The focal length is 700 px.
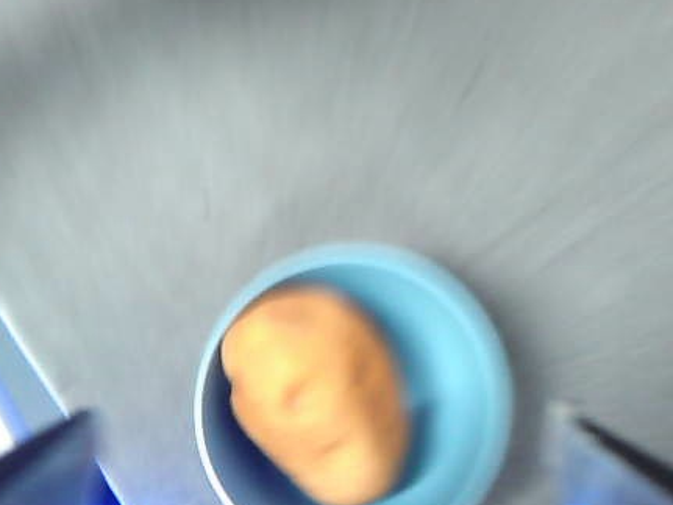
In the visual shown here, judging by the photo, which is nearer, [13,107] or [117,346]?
[117,346]

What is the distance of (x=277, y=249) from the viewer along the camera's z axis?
344mm

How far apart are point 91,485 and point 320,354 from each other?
0.507 ft

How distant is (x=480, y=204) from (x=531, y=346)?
0.07 metres

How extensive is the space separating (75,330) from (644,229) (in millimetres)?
275

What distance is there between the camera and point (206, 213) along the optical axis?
1.157 ft

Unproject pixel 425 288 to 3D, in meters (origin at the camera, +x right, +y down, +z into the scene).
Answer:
(0.037, 0.015, 0.288)

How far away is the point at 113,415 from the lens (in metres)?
0.33

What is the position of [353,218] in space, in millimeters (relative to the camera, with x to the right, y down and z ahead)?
(8, -17, 344)

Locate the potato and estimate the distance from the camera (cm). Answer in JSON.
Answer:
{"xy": [317, 393], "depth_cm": 25.8}

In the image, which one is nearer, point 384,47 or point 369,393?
point 369,393

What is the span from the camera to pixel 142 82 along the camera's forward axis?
37.4 centimetres

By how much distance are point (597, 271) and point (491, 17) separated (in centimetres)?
13.7

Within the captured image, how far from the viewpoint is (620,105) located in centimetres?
34.2

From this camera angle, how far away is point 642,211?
1.078 ft

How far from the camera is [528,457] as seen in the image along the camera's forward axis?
1.013ft

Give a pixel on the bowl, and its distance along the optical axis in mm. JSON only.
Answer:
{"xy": [466, 385], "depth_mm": 290}

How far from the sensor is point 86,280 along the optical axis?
35.1 cm
